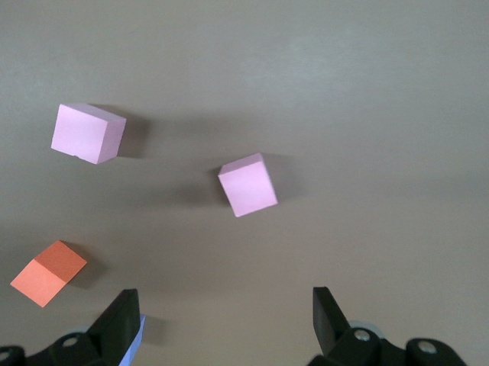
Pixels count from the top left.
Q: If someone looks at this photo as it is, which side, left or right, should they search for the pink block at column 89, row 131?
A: left
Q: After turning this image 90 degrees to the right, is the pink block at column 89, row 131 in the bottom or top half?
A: top
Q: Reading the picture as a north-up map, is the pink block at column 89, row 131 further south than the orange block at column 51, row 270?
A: no
